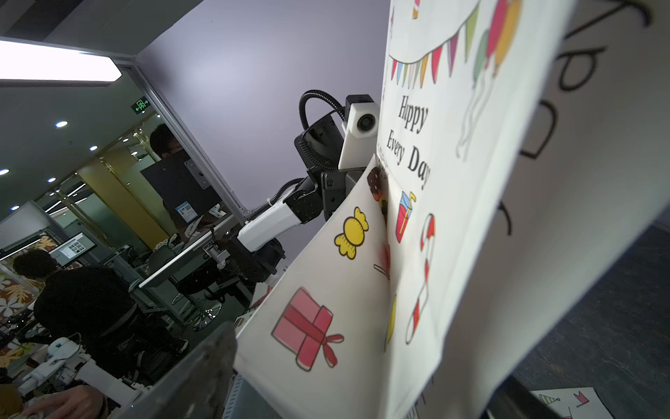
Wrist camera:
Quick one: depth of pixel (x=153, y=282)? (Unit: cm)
81.8 centimetres.

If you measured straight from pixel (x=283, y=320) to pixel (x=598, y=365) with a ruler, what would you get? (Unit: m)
0.604 metres.

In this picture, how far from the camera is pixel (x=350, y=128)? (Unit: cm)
24.4 centimetres.

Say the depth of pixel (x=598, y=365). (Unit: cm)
40.9 centimetres.

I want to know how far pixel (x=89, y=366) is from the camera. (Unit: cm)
72.9 centimetres.

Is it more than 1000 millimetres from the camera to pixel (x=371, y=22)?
No.

